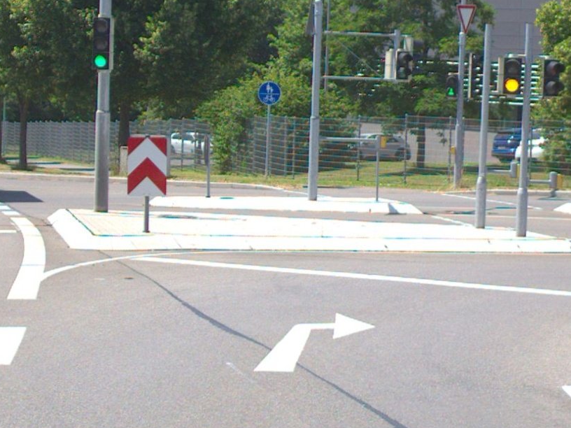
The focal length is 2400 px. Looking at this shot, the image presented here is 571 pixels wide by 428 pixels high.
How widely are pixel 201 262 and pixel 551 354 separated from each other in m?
10.9

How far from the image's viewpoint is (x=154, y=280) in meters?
23.7

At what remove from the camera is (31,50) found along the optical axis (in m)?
70.7

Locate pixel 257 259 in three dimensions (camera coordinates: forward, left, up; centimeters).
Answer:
(2776, 32, -52)

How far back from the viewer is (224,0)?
7020cm

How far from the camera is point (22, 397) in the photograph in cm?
1328

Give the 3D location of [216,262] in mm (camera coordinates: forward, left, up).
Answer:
(26881, 769, -538)

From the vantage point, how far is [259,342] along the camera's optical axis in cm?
1702

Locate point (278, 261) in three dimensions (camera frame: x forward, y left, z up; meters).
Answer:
(26.93, 0.07, -0.54)

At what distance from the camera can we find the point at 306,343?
16.9m

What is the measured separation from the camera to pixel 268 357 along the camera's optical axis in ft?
52.1

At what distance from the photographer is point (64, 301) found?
20.5 m

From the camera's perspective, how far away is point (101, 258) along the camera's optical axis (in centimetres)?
2734
